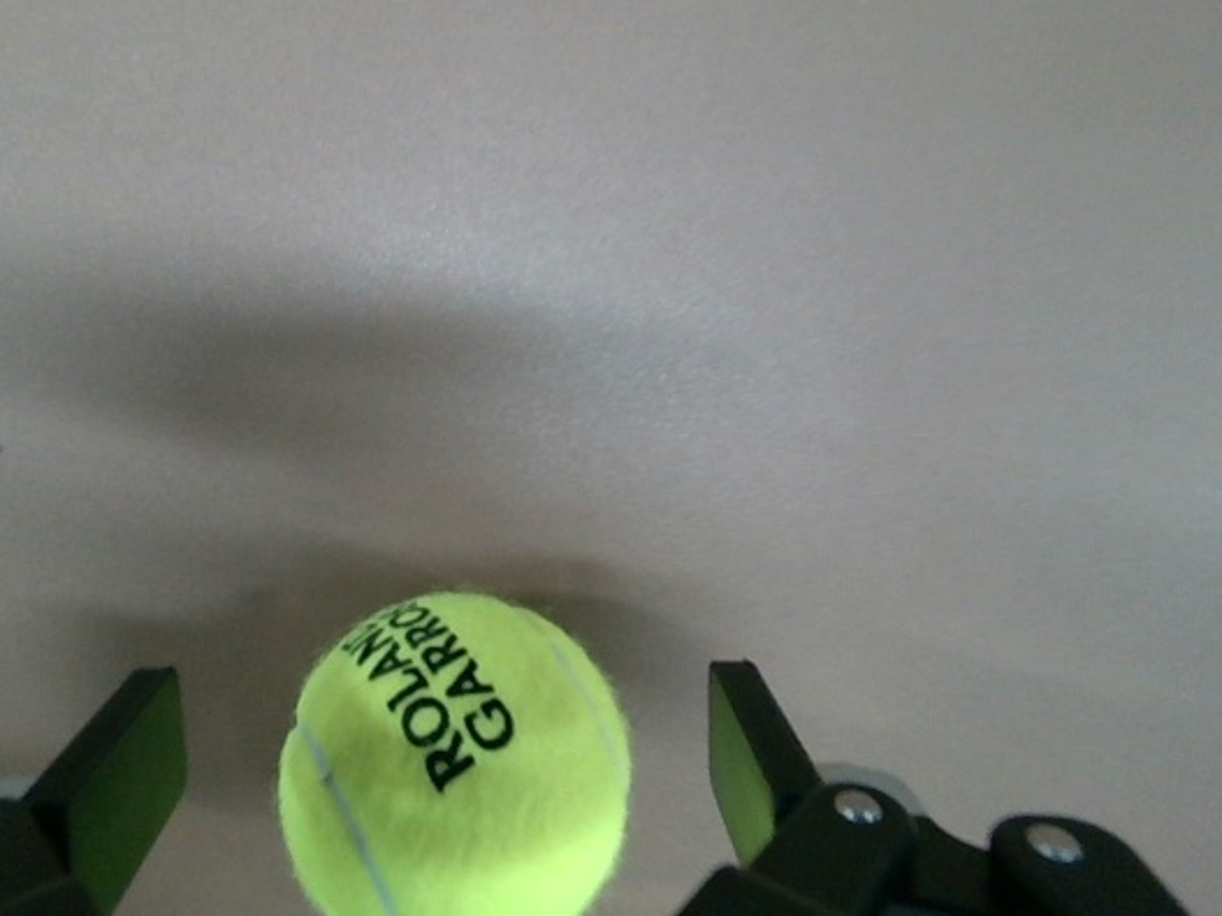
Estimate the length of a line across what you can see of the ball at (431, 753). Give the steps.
Actual size ≈ 6.4 cm
Edge pixels: (281, 753), (629, 753)
Apparent size = 629 − 281 = 348 px
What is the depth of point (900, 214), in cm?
21.0
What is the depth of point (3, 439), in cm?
19.8
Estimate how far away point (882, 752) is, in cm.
21.1
